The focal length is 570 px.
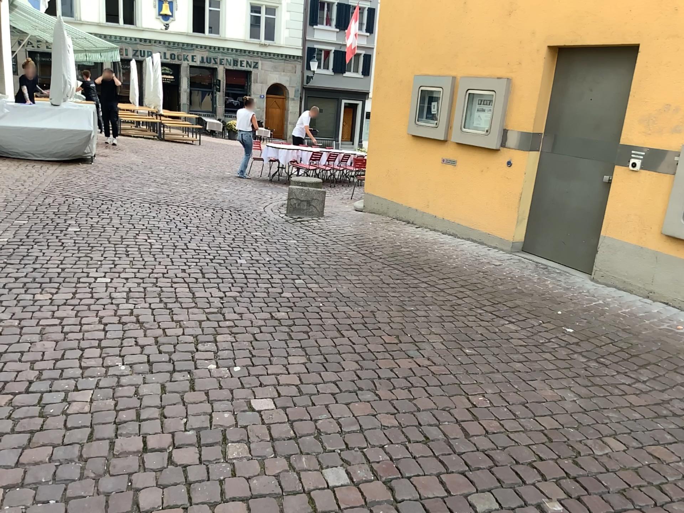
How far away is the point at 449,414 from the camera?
2656 mm

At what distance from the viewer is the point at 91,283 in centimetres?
397

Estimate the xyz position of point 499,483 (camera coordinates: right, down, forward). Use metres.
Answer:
(0.62, 0.87, 2.18)

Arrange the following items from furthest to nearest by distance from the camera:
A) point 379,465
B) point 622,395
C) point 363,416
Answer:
point 622,395 > point 363,416 > point 379,465

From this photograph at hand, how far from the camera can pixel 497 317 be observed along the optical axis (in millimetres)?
4086

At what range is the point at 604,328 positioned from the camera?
4047mm

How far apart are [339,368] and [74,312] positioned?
1669 millimetres

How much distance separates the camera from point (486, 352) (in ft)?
11.3

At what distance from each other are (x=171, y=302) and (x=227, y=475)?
1.89 metres

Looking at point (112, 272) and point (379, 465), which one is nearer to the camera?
point (379, 465)

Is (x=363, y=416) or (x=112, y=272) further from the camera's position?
(x=112, y=272)

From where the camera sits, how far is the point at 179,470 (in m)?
2.07

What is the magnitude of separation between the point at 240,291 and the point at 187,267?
26.6 inches

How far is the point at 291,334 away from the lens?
11.3 ft

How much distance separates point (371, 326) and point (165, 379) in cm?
145

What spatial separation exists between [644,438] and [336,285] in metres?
2.44

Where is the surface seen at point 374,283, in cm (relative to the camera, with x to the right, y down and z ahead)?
(31, 22, 470)

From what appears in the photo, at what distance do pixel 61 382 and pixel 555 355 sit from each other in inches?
108

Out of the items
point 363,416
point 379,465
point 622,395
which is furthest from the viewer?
point 622,395

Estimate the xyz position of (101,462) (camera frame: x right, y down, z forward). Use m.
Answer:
(-0.85, 0.74, 2.06)

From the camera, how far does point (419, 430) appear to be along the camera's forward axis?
2492 millimetres

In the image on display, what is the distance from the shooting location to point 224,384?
2.71m

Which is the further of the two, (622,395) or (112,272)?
(112,272)
